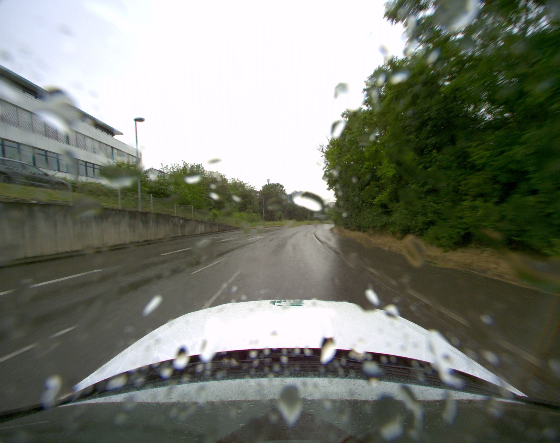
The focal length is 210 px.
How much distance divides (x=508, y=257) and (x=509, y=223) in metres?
0.81

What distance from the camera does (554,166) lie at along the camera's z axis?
4.88 meters

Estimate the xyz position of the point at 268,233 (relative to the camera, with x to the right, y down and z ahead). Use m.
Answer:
(-1.74, 1.49, 23.21)

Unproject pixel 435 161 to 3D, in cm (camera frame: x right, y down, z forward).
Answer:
(585, -224, 811)

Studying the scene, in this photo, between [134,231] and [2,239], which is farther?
[134,231]

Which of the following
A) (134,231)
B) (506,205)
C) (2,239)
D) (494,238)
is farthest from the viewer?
(134,231)

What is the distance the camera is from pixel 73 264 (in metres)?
9.69

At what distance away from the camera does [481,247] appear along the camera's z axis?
616cm

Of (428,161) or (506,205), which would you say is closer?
(506,205)

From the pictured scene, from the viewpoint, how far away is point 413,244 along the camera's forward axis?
345 inches

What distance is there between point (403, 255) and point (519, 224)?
3.49m

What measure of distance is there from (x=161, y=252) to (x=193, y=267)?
10394mm

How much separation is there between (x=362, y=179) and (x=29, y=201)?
677 inches

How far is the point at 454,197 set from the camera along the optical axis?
7167mm

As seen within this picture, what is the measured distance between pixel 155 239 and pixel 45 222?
6.30 metres

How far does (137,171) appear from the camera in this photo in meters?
13.9

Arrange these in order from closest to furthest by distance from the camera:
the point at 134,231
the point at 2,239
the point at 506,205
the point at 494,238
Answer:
the point at 506,205 < the point at 494,238 < the point at 2,239 < the point at 134,231

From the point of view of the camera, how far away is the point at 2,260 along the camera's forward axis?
744cm

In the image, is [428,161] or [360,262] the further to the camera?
[428,161]

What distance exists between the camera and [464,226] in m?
6.51

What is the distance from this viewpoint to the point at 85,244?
10.2m

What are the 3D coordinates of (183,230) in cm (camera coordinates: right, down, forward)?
(-860, 84, 1790)

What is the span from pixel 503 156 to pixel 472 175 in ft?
6.45
